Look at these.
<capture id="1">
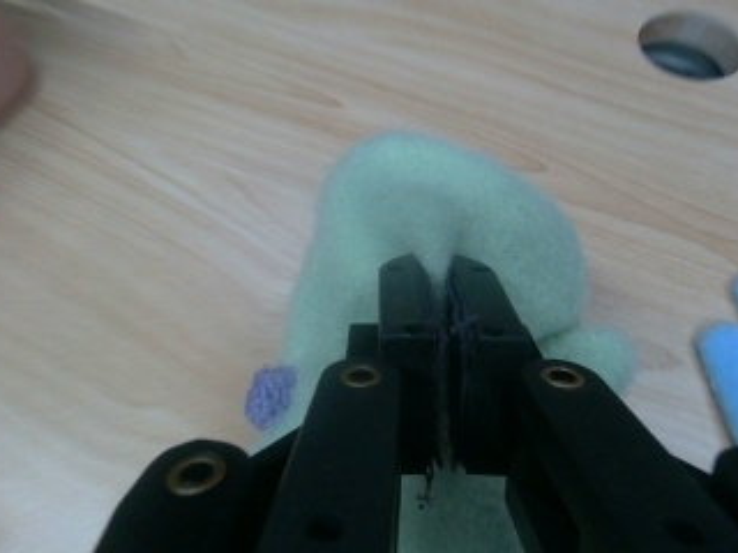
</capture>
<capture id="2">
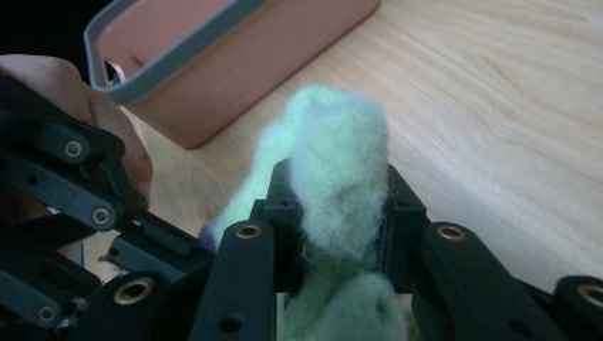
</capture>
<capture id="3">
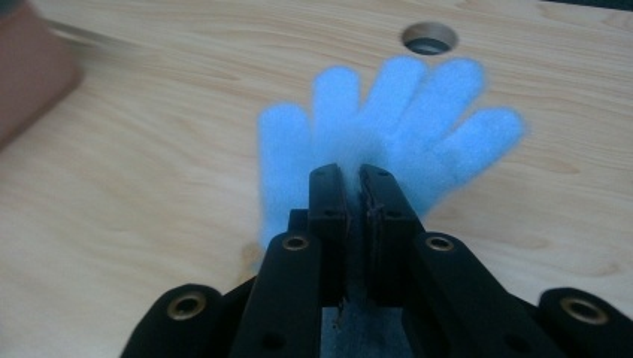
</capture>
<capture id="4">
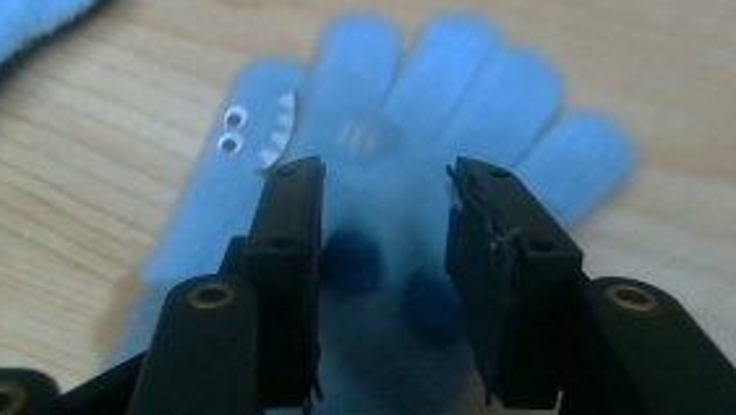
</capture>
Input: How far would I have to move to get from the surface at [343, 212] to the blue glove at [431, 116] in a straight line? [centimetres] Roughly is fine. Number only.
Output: 3
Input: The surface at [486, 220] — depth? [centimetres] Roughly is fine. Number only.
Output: 8
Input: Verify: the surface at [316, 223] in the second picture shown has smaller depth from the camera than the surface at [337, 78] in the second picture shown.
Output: Yes.
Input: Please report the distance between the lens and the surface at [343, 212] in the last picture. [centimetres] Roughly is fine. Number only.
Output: 11
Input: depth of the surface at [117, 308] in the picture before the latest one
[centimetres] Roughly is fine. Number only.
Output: 19
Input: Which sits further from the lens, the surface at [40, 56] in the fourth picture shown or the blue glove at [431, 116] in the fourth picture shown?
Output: surface at [40, 56] in the fourth picture shown
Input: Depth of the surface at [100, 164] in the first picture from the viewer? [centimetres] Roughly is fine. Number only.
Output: 23
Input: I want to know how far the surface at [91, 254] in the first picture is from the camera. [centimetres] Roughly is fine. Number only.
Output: 21
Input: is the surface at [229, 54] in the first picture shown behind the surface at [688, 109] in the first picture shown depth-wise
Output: Yes.
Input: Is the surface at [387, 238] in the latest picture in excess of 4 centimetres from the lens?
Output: Yes.
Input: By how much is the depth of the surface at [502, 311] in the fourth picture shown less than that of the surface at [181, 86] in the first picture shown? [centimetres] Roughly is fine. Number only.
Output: 17
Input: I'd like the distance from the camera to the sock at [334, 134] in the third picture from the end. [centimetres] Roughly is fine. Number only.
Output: 8
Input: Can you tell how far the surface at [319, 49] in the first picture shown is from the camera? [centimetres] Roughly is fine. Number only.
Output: 26
